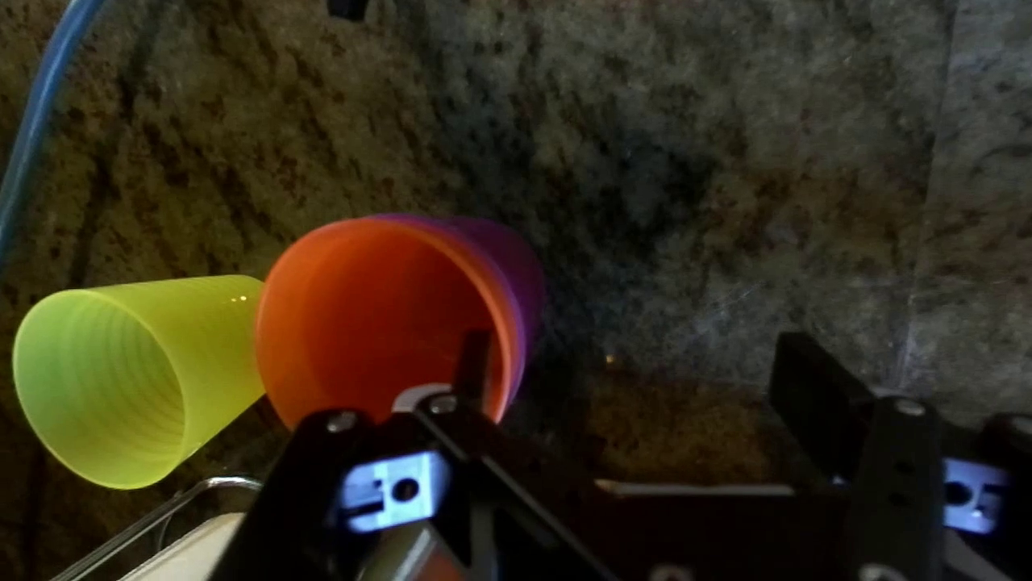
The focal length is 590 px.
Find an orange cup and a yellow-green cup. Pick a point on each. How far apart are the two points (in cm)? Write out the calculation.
Orange cup: pixel (396, 281), depth ~ 21.8 cm
Yellow-green cup: pixel (138, 380), depth ~ 25.6 cm
Offset in the image plane ~ 12.7 cm
Depth offset = 25.6 - 21.8 = 3.8 cm
Straight-line distance = sqrt(offset in the image plane**2 + depth offset**2) = sqrt(12.7**2 + 3.8**2) = 13.3 cm
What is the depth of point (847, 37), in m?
0.209
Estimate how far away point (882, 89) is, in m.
0.210
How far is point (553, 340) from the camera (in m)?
0.259
